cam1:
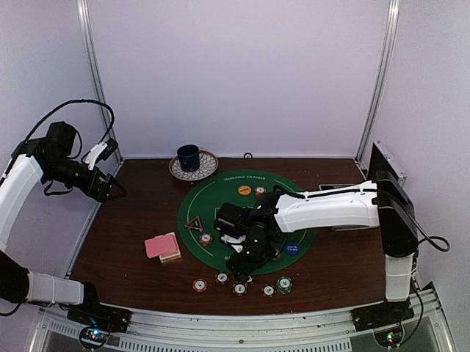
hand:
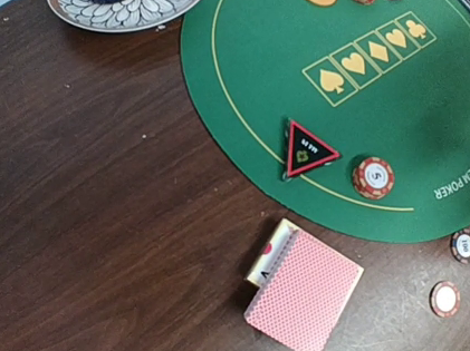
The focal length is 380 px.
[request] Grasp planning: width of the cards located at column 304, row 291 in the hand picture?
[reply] 0.088 meters
